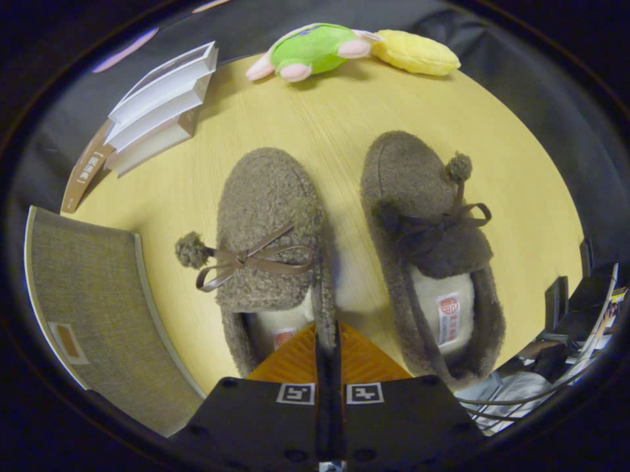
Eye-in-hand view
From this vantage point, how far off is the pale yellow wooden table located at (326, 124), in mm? 221mm
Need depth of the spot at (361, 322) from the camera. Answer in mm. 170mm
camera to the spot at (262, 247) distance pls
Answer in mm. 119mm
